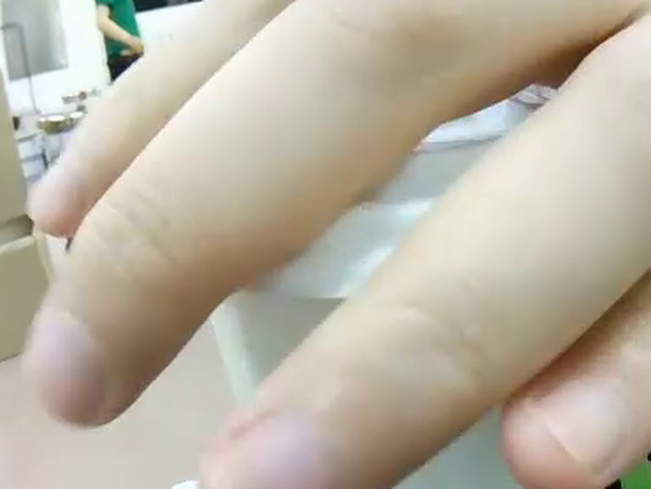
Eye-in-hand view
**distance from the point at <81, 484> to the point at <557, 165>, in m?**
It comes to 0.34 metres.

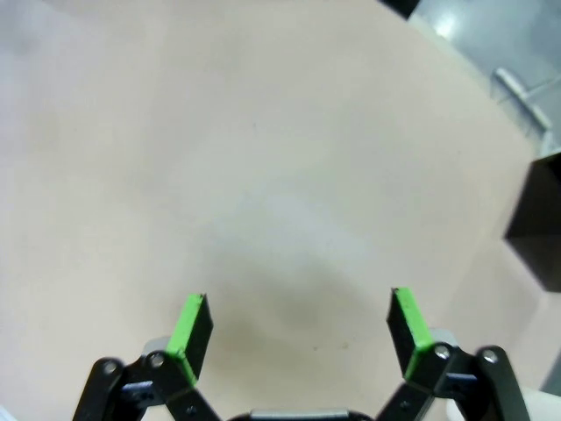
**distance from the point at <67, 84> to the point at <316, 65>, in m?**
It comes to 0.24 metres.

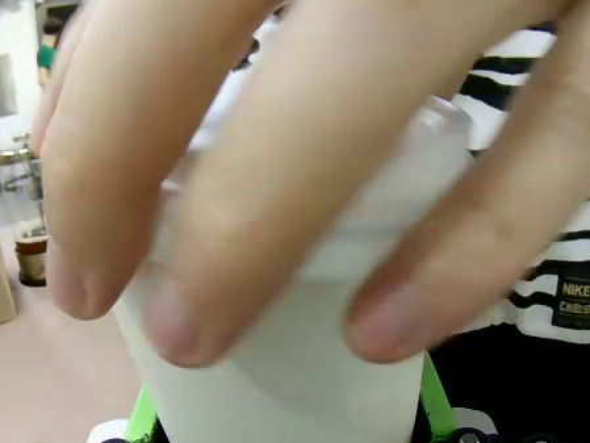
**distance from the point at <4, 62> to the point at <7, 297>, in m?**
It comes to 6.09 metres.

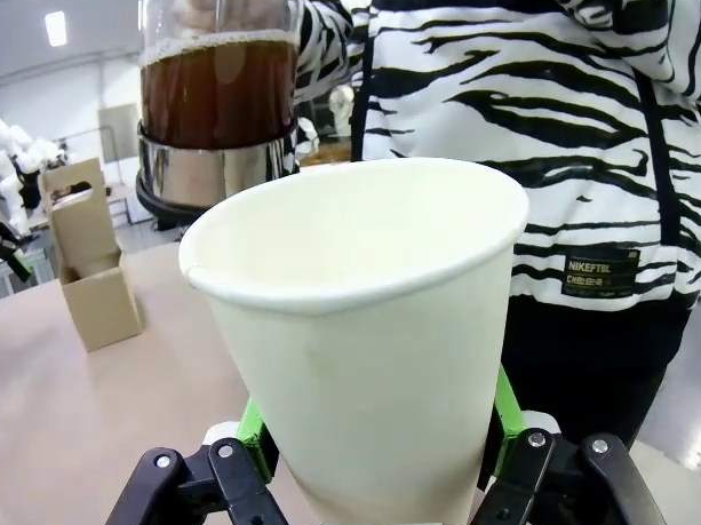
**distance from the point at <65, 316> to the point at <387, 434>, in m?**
It comes to 0.66 metres.

